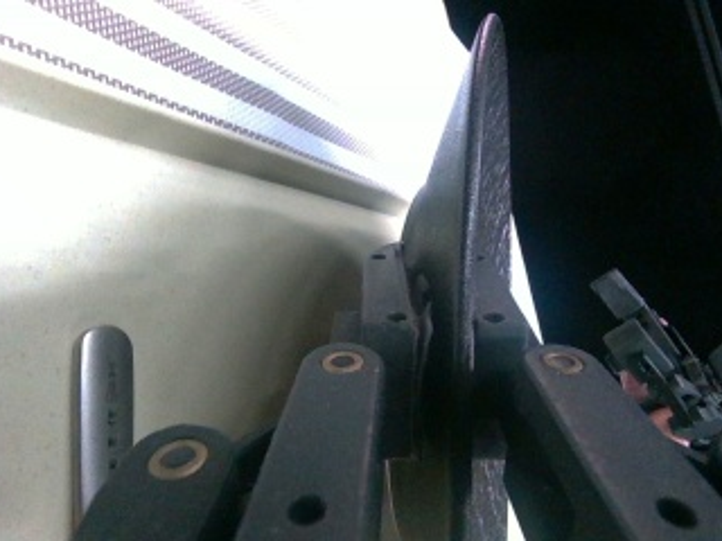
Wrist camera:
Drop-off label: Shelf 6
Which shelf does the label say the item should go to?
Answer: Shelf 6
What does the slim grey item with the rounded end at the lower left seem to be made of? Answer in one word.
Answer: Metal
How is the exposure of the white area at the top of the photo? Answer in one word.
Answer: Overexposed
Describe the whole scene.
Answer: A dark gripper holds a thin black object with a textured edge upright between its two jaws. A slim grey item with a rounded end lies on a pale surface at the lower left, and there is a patterned strip along the top left. The background on the right is very dark, with part of another mechanical device visible there.
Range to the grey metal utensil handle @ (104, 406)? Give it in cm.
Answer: 11.1 cm
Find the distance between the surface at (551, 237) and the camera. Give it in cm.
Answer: 118.8 cm
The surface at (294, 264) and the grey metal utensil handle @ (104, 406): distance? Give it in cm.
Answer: 8.7 cm
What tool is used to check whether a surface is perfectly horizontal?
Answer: A spirit level
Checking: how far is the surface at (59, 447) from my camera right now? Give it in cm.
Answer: 10.2 cm
